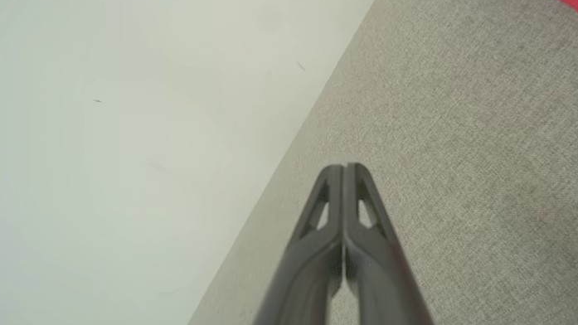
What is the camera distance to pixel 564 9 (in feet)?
0.59

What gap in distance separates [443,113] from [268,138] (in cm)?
46.1

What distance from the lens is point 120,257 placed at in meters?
0.81

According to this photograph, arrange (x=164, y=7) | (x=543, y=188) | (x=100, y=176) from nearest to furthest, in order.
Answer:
(x=543, y=188) < (x=164, y=7) < (x=100, y=176)

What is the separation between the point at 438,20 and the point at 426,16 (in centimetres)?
2.5

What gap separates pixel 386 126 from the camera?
1.000 feet

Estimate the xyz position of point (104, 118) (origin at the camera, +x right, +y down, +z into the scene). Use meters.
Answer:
(-0.273, -0.066, 0.669)

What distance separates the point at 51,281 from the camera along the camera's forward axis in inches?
32.84

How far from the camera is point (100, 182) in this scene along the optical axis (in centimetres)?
72.7

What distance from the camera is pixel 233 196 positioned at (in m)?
0.74

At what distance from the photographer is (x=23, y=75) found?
0.63 meters

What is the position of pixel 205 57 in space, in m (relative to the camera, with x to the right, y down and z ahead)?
(-0.118, -0.152, 0.619)

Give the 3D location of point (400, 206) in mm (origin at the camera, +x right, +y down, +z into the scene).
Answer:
(69, 27, 247)

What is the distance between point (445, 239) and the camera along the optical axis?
0.20 m

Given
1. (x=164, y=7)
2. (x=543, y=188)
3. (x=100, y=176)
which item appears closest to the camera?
(x=543, y=188)

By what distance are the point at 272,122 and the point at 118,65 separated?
9.07 inches

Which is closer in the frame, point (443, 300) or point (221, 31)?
point (443, 300)

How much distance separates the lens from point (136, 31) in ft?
1.98

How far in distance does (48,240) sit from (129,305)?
0.20m

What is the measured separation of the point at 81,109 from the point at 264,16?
1.010 feet

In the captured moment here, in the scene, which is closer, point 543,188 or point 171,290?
point 543,188

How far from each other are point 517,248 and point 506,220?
1.4 cm

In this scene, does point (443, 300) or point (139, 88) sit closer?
point (443, 300)
